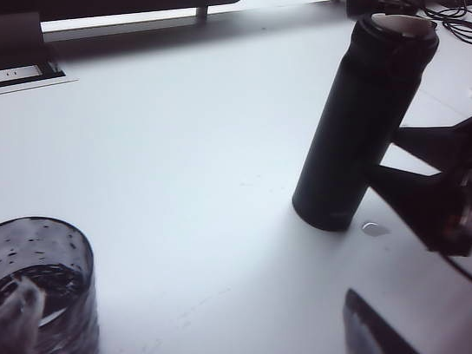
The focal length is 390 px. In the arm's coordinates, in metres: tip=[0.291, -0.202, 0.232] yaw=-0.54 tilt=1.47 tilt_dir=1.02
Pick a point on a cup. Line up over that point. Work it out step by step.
Cup: pixel (20, 285)
Going straight down, the gripper lands: below the picture
Offset right in the picture ≈ -0.113 m
Offset up in the picture ≈ 0.103 m
Picture right, in the arm's axes = (cos(yaw), sin(yaw)) = (cos(-0.54), sin(-0.54)) = (0.858, -0.514)
Picture up, in the arm's axes = (-sin(yaw), cos(yaw)) = (0.514, 0.858)
Move = offset right × picture right + offset up × picture up = -0.113 × (0.858, -0.514) + 0.103 × (0.514, 0.858) = (-0.044, 0.146) m
Target = tip + move = (0.291, -0.202) + (-0.044, 0.146) = (0.247, -0.056) m
Length of the move = √((-0.044)² + 0.146²) = 0.152 m
Lined up before moving (within 0.02 m)? 0.152 ≥ 0.02, so no
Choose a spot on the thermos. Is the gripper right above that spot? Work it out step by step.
Thermos: pixel (366, 120)
Going straight down, the gripper lands: below the picture
Offset right in the picture ≈ 0.129 m
Offset up in the picture ≈ 0.226 m
Picture right, in the arm's axes = (cos(yaw), sin(yaw)) = (cos(-0.54), sin(-0.54)) = (0.858, -0.514)
Picture up, in the arm's axes = (-sin(yaw), cos(yaw)) = (0.514, 0.858)
Move = offset right × picture right + offset up × picture up = 0.129 × (0.858, -0.514) + 0.226 × (0.514, 0.858) = (0.227, 0.128) m
Target = tip + move = (0.291, -0.202) + (0.227, 0.128) = (0.518, -0.074) m
Length of the move = √(0.227² + 0.128²) = 0.261 m
Lined up (within 0.02 m)? 0.261 ≥ 0.02, so no
